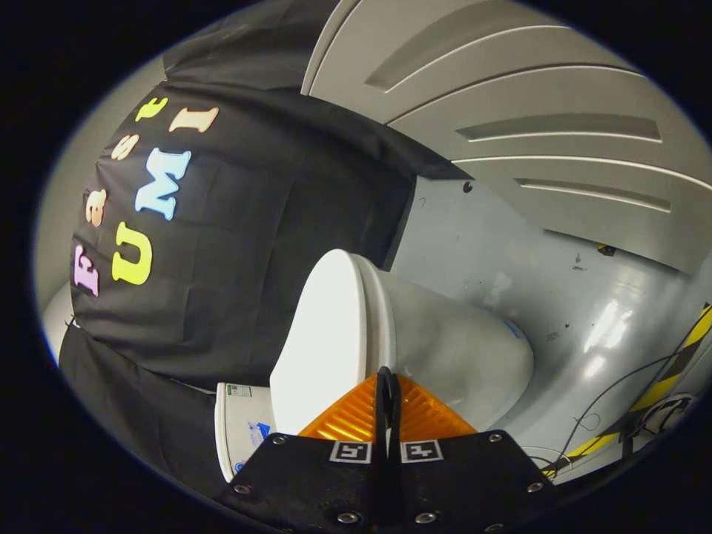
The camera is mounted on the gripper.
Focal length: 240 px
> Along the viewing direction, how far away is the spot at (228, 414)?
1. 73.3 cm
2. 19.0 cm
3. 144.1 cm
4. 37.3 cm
4. 37.3 cm
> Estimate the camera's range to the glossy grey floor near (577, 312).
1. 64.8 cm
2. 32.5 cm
2. 32.5 cm
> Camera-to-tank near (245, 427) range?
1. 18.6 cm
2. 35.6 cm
2. 35.6 cm
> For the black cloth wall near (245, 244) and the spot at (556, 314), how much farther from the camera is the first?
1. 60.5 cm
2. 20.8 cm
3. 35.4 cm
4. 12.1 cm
1. 60.5 cm
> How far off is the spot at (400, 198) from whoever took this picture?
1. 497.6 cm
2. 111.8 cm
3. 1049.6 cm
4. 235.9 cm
2. 111.8 cm
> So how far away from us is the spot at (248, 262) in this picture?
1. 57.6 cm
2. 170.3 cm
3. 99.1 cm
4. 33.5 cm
3. 99.1 cm
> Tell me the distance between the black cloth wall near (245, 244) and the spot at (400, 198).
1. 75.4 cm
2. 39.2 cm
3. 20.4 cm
1. 75.4 cm
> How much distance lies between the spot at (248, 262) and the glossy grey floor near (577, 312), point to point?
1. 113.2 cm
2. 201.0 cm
1. 113.2 cm
